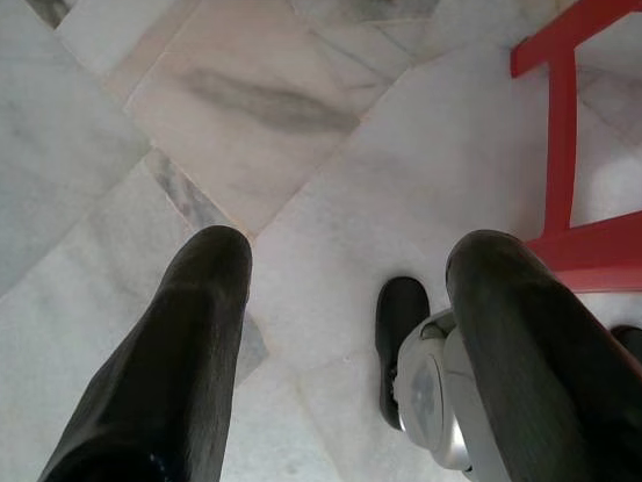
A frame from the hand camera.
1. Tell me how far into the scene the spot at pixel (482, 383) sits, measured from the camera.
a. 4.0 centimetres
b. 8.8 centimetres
b.
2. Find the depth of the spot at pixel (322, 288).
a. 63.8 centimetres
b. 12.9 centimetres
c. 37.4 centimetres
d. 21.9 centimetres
a.
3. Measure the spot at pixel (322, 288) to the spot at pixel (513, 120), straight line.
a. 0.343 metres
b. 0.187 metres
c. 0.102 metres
a.
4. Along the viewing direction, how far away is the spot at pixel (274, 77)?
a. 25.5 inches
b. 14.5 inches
a.
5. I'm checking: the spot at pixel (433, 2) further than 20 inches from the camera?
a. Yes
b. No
a.
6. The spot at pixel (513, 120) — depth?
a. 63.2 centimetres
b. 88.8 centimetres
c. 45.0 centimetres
a.
